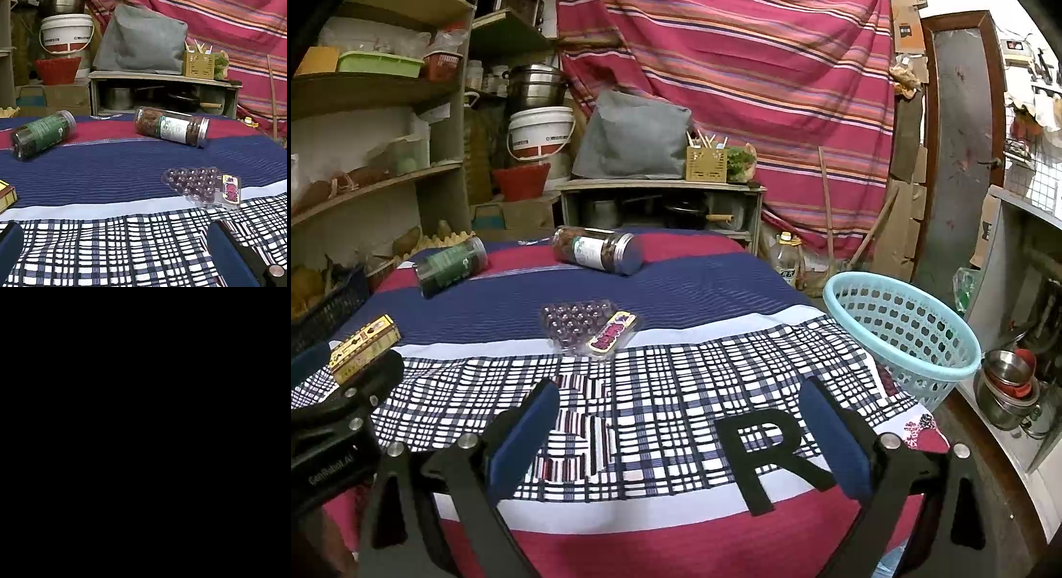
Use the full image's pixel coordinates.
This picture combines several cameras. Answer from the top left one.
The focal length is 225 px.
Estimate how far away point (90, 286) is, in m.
0.172
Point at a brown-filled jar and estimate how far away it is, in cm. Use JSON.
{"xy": [171, 128], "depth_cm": 41.9}
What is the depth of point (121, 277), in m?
0.180
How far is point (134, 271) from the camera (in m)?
0.188
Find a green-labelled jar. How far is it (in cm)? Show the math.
Pixel: (43, 139)
Opposite edges: (36, 119), (49, 148)
Apparent size = √((49 - 36)² + (148 - 119)²) = 32 px
Real size ≈ 5.8 cm
Depth = focal length × real size / apparent size = 225 × 5.8 / 32 = 40.8 cm
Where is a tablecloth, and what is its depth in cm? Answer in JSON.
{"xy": [107, 162], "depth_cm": 36.7}
